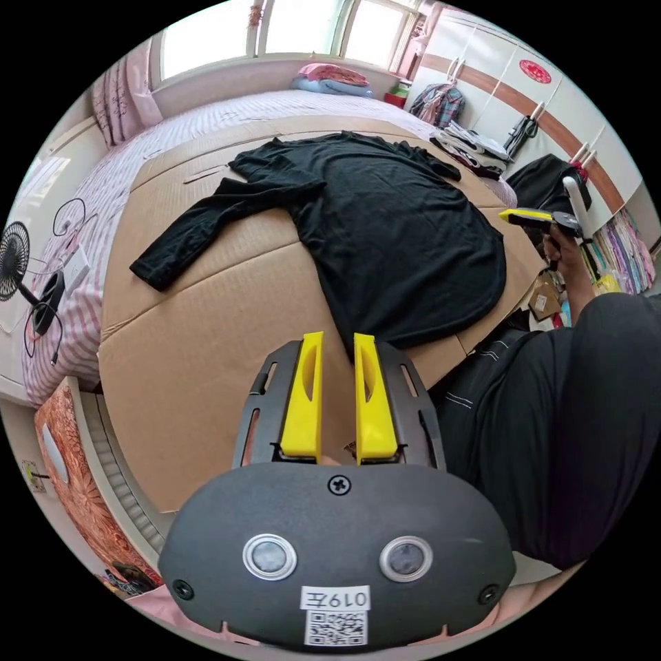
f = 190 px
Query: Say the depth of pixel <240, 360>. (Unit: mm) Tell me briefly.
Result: I'd estimate 206 millimeters.
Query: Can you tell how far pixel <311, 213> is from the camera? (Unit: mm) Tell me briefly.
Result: I'd estimate 274 millimeters.
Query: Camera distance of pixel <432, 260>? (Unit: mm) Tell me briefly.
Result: 284 millimeters.
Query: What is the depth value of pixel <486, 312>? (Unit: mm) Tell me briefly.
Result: 279 millimeters from the camera.
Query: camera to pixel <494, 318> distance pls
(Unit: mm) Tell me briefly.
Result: About 287 millimeters from the camera.
